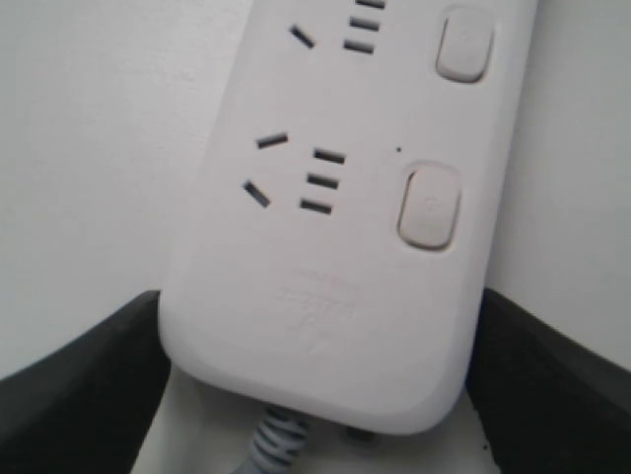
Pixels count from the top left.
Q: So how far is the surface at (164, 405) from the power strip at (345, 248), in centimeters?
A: That's roughly 6.8cm.
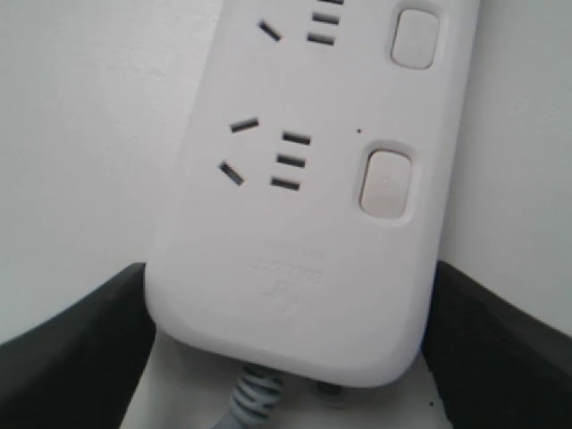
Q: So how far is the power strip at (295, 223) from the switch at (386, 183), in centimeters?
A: That's roughly 2.6cm.
